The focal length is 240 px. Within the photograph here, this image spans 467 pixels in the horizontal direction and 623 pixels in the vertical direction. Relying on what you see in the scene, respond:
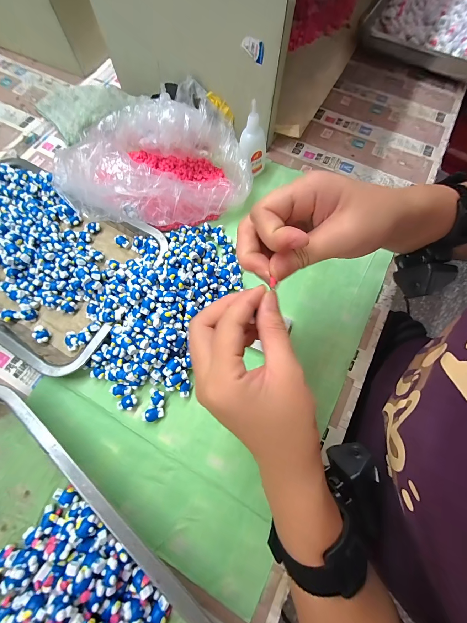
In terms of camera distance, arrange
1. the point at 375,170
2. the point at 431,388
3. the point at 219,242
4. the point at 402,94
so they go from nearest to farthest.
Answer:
the point at 431,388, the point at 219,242, the point at 375,170, the point at 402,94

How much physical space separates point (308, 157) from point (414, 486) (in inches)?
16.93

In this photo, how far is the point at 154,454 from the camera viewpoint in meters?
0.253

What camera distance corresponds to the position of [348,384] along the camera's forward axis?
0.275m

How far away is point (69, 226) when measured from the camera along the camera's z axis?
338 mm

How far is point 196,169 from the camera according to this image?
0.357 metres

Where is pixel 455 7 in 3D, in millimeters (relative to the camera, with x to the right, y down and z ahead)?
(415, -568, 447)

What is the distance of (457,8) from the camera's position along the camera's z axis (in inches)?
17.65

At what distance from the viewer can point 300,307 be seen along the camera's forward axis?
1.008 feet

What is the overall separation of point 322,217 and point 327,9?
24.90 inches

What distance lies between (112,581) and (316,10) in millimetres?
907

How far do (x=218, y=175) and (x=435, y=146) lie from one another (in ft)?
1.151

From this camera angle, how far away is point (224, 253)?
32.5 cm

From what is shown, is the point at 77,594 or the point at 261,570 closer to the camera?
the point at 77,594

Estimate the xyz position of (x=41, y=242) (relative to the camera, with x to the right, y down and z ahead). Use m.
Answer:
(-0.244, -0.088, 0.310)

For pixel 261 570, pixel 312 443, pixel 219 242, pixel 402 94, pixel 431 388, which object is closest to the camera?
pixel 312 443

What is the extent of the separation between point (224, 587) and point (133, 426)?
166 millimetres

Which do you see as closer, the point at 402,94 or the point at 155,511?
the point at 155,511

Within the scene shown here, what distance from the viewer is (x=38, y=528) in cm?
22.4

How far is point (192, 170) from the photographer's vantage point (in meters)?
0.355

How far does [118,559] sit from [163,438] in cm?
9.2

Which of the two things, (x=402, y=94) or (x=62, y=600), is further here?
(x=402, y=94)

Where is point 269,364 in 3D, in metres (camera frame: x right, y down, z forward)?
(0.023, 0.033, 0.153)
